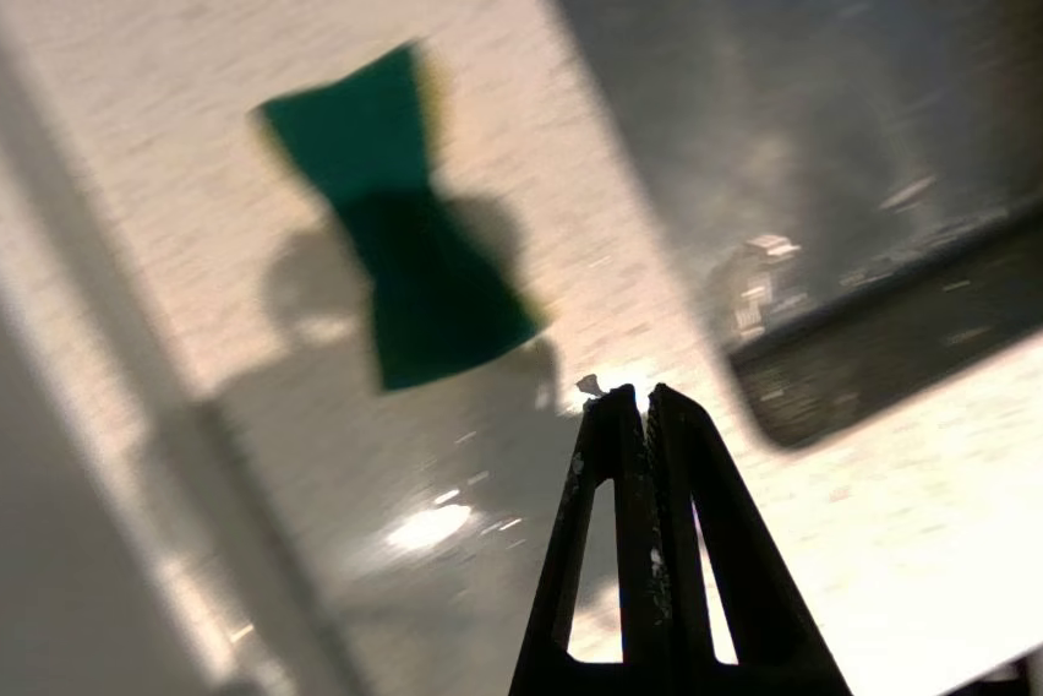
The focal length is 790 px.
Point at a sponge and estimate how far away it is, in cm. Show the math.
Location: (403, 233)
Edge pixels: (338, 81), (465, 370)
Apparent size = √((465 − 338)² + (370 − 81)²) = 316 px
Real size ≈ 9.7 cm
Distance = focal length × real size ÷ apparent size = 790 × 9.7 ÷ 316 = 24.2 cm
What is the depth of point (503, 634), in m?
0.267
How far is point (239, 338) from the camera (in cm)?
25.5
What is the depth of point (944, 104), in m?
0.464
